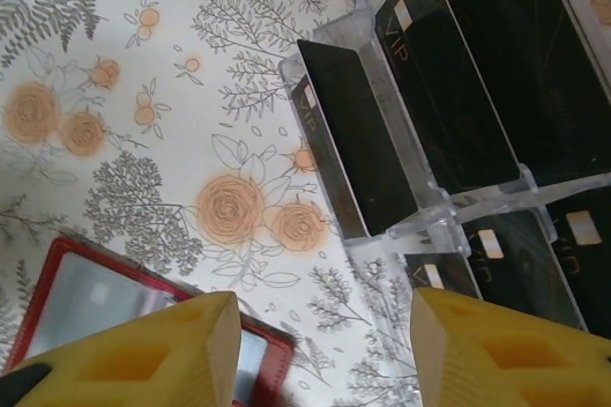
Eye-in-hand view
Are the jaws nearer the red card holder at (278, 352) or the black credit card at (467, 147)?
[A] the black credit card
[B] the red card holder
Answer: [A]
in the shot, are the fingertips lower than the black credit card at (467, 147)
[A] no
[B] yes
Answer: [B]
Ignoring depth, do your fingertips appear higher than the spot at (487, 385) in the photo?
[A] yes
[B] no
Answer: [A]
